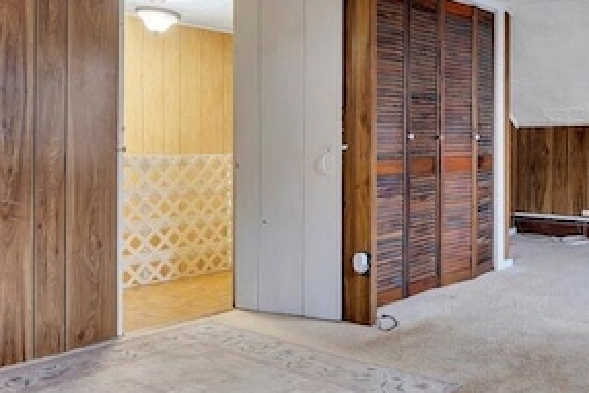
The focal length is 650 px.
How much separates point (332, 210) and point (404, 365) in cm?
103

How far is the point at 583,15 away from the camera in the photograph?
4529 millimetres

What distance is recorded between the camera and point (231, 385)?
2771 mm

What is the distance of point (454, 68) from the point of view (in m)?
4.25

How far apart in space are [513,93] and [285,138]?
3.12 metres

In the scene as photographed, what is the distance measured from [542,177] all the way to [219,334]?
4.37 m

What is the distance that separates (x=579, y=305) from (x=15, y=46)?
3290mm

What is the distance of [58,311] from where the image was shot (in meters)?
3.30

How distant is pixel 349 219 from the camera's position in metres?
3.62

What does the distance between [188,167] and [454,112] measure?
2.17 m

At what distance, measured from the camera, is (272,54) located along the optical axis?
3796mm

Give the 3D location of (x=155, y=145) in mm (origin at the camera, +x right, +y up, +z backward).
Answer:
(-1141, 458, -5780)

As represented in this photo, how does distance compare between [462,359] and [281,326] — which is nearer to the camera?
[462,359]

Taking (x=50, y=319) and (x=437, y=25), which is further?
(x=437, y=25)

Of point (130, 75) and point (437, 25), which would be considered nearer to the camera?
point (437, 25)

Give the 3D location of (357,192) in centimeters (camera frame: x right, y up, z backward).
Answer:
(36, 3, -358)

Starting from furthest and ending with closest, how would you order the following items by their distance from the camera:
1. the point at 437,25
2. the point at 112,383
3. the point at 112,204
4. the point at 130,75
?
the point at 130,75 → the point at 437,25 → the point at 112,204 → the point at 112,383

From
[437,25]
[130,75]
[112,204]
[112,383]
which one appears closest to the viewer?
[112,383]

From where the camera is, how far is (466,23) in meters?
4.31

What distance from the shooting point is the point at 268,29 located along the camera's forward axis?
150 inches

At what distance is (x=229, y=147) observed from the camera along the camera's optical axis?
6.26m

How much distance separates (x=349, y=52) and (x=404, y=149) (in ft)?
2.42

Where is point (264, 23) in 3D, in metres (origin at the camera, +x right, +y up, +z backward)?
(-0.16, 1.02, -3.82)
